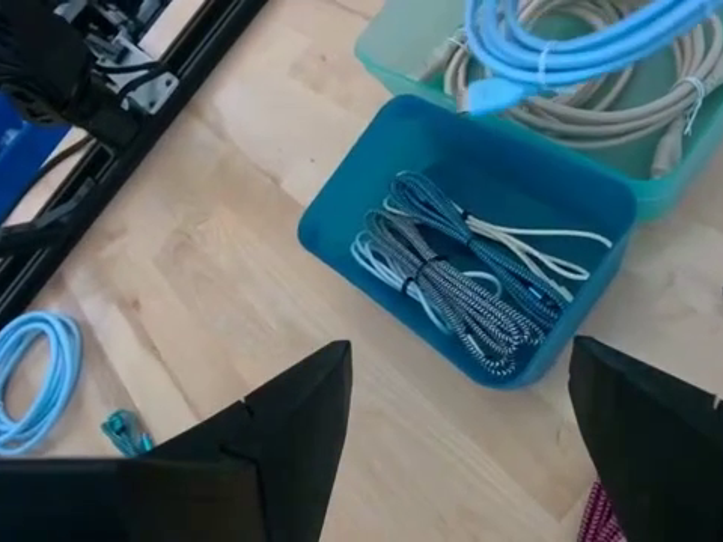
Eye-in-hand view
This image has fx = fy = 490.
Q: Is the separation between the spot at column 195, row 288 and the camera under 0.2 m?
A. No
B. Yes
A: A
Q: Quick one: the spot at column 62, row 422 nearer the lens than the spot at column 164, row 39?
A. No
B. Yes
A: B
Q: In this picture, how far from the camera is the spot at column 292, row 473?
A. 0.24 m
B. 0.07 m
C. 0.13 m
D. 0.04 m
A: B
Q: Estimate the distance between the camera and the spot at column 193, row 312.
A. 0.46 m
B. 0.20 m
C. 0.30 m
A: A
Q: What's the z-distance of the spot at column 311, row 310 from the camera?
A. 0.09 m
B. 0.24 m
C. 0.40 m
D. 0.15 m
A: C
